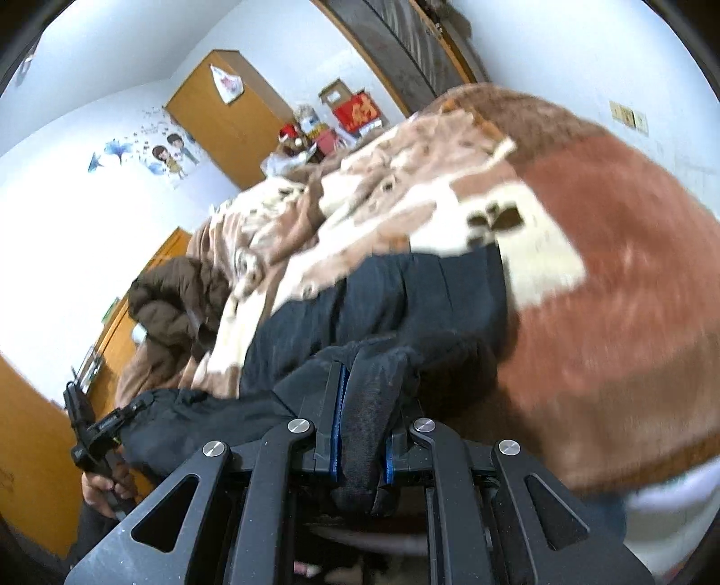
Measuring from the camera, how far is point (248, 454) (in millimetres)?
69

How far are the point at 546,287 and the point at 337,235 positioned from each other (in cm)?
59.1

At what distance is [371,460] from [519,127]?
28.03 inches

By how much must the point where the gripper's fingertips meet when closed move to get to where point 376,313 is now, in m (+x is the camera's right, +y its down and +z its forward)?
(0.022, -0.022, 0.225)

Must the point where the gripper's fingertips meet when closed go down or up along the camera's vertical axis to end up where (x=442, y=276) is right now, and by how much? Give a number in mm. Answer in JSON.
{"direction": "up", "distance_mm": 71}

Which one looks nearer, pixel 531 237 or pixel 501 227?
pixel 531 237

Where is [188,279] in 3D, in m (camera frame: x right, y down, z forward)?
(-0.607, -0.081, 0.854)

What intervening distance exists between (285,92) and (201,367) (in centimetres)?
274.7

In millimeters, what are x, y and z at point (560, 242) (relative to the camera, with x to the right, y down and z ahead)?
(277, -82, 300)

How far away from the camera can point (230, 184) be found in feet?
7.909

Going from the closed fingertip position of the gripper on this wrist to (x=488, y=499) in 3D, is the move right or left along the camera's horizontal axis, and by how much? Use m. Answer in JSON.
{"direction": "right", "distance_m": 0.036}

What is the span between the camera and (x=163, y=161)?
5.636 feet

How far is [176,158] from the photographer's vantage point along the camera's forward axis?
73.02 inches

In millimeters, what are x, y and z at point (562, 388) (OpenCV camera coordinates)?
(208, 88, 217)

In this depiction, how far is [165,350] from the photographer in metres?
0.857

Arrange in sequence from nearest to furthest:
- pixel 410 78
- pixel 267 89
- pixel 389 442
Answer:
pixel 389 442 → pixel 267 89 → pixel 410 78

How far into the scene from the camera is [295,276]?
76.9 cm

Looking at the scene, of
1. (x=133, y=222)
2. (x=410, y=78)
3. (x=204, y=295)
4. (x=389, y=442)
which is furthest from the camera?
(x=410, y=78)

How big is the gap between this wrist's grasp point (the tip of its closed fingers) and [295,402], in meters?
0.048

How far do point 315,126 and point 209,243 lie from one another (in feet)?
6.253

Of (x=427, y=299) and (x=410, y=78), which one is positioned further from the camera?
(x=410, y=78)

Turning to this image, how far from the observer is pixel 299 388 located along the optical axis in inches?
5.91

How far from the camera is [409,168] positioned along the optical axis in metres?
0.731

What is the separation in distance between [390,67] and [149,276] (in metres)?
2.908

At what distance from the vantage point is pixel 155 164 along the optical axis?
5.369 feet

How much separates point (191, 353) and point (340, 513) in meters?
0.990
